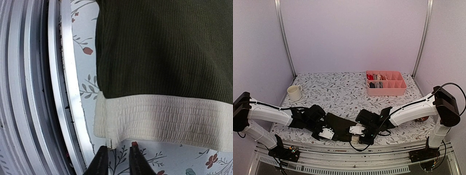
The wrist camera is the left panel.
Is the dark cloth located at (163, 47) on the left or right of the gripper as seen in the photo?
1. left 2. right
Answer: 2
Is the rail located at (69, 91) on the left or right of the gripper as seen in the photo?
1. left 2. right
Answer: 1
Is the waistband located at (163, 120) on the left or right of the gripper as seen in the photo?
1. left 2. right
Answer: 2
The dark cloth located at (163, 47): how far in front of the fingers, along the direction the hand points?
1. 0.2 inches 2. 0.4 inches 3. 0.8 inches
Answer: 3
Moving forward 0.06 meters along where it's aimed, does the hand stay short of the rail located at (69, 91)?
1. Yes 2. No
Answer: 2
